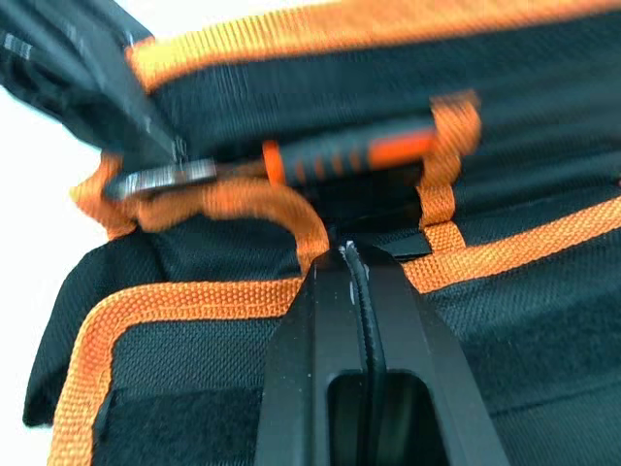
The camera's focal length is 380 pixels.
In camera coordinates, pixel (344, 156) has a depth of 3.4 in.
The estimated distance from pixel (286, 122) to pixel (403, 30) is 1.2 in.
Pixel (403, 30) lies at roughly 3.1 in from the camera.
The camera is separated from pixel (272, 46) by 3.1 in.
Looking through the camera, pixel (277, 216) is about 3.8 in away.
